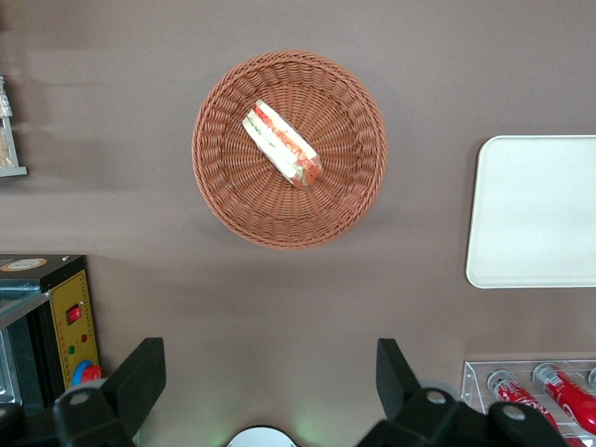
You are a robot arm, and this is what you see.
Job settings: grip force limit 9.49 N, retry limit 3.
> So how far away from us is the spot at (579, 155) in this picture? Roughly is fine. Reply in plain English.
It's about 60 cm away.
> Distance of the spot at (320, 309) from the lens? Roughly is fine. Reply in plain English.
It's roughly 66 cm from the lens.
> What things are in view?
Wicker basket, wrapped sandwich, white tray, red bottles, black-and-yellow machine
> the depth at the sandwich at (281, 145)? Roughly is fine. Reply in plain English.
I'd estimate 50 cm.
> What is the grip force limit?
The grip force limit is 9.49 N.
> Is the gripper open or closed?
The gripper is open.
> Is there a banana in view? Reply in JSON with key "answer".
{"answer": "no"}
